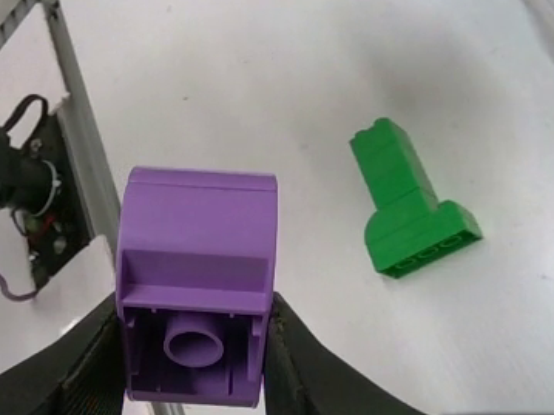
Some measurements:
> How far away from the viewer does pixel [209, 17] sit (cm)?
60.3 centimeters
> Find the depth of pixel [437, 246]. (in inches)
15.2 inches
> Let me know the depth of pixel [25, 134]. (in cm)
75.2 centimeters
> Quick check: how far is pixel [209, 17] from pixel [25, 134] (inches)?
12.2 inches
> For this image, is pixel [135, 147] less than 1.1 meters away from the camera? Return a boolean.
True
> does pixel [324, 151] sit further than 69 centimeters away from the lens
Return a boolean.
False
